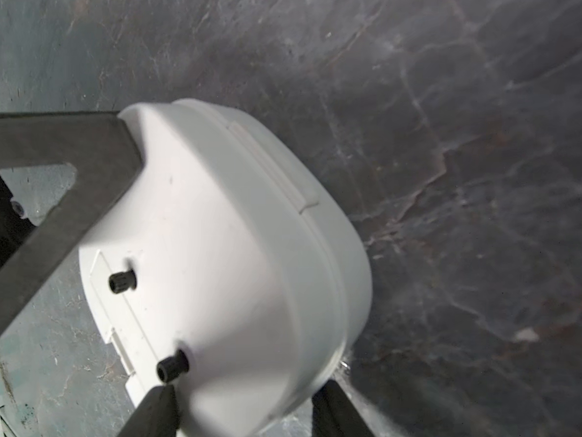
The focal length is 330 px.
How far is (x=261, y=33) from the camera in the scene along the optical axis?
0.355 feet

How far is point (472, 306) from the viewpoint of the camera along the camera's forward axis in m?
0.09

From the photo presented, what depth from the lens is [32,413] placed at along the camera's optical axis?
0.37 metres

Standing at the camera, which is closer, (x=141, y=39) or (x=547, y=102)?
(x=547, y=102)

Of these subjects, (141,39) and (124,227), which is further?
(141,39)

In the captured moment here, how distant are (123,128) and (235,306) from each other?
57 millimetres

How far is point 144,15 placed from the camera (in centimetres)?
14.0

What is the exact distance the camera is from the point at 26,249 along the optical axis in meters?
0.08

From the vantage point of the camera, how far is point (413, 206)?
9.1 centimetres

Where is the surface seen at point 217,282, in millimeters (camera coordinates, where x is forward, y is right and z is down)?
(83, -19, 15)

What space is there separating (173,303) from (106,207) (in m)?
0.03

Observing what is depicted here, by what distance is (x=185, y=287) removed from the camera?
0.291 ft

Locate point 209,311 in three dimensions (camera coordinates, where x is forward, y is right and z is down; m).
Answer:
(0.085, -0.022, 0.023)

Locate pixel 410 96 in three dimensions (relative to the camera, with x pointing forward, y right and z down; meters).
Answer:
(0.088, 0.029, -0.028)

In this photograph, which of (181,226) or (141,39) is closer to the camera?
(181,226)

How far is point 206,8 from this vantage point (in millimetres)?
120

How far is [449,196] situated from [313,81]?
0.05m

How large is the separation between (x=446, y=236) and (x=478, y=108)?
28mm

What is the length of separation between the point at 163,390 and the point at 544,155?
0.337ft

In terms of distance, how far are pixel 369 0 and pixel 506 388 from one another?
0.312 feet

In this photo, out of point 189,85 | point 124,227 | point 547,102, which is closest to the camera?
point 547,102

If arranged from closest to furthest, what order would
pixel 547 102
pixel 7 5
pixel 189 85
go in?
pixel 547 102 → pixel 189 85 → pixel 7 5

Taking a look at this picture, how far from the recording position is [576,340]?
78mm
